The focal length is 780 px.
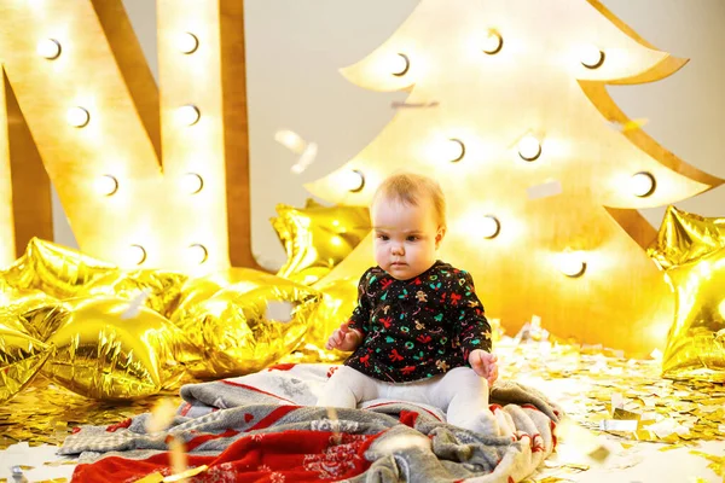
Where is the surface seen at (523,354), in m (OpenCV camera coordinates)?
(0.45, 0.31, 2.17)

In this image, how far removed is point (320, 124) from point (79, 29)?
900 millimetres

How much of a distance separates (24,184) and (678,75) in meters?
2.26

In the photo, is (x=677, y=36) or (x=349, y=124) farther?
(x=349, y=124)

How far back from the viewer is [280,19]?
2834 mm

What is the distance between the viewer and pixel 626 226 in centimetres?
223

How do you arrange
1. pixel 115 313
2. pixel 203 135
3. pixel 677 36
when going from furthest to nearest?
pixel 203 135
pixel 677 36
pixel 115 313

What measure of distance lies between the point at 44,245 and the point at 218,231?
565 millimetres

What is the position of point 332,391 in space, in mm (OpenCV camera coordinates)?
(-57, 288, 1500)

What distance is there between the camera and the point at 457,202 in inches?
94.7

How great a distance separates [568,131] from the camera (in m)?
2.24

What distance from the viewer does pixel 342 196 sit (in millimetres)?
2539

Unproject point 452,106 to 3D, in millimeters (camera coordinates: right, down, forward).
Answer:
(276, -413, 2398)

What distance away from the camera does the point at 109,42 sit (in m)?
2.80

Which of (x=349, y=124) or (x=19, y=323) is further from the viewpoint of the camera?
(x=349, y=124)

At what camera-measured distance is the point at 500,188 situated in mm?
2346

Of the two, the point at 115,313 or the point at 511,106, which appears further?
the point at 511,106

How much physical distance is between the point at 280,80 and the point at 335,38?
0.82 feet

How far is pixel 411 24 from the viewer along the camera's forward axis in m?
2.44

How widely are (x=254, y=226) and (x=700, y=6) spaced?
63.6 inches

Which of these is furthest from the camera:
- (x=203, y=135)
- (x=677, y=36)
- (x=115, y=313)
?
(x=203, y=135)

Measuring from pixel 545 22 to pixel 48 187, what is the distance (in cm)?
192

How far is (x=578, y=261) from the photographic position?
2.23 metres
